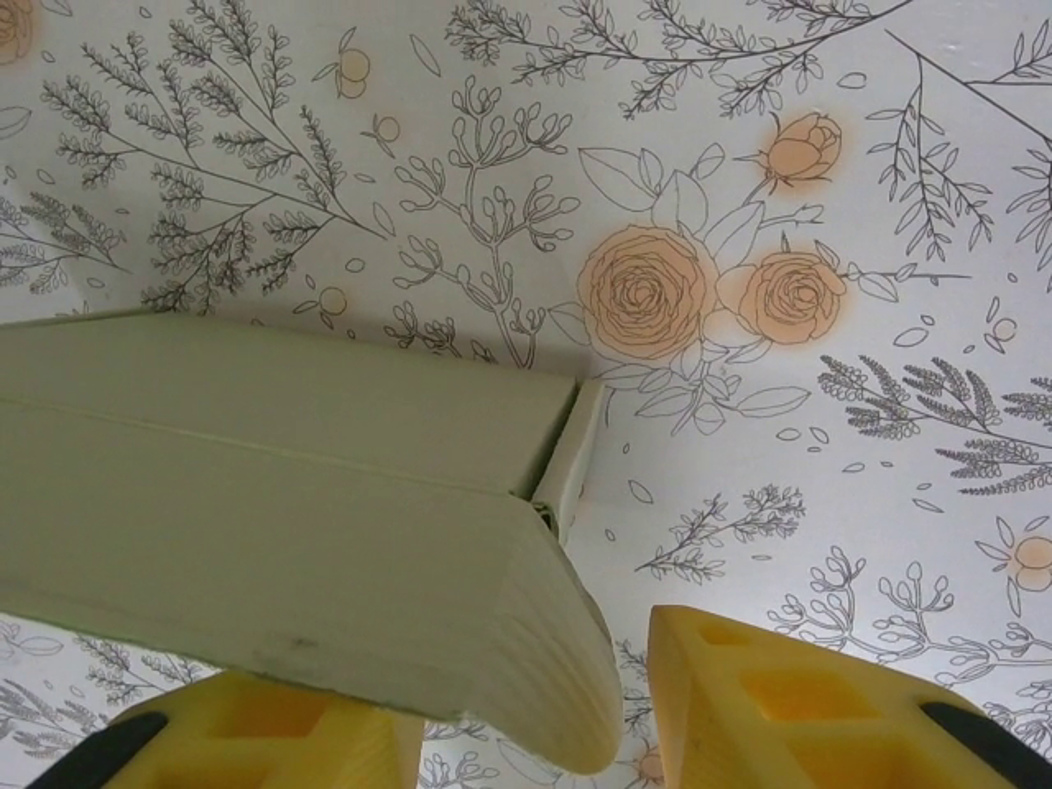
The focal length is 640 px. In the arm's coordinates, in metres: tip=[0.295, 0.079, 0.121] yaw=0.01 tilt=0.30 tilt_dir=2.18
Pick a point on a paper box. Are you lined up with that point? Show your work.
Paper box: pixel (316, 510)
Going straight down, the gripper lands at: (550, 596)
Error right in the picture ≈ -0.034 m
Error up in the picture ≈ 0.016 m
Picture right, in the arm's axes = (cos(yaw), sin(yaw)) = (cos(0.01), sin(0.01)) = (1.000, 0.010)
Picture up, in the arm's axes = (-sin(yaw), cos(yaw)) = (-0.010, 1.000)
Move = error right · picture right + error up · picture up = -0.034 · (1.000, 0.010) + 0.016 · (-0.010, 1.000) = (-0.034, 0.016) m
New position = tip + move = (0.295, 0.079) + (-0.034, 0.016) = (0.261, 0.095) m
Length of the move = √((-0.034)² + 0.016²) = 0.038 m
Lined up (within 0.02 m)? 0.038 ≥ 0.02, so no
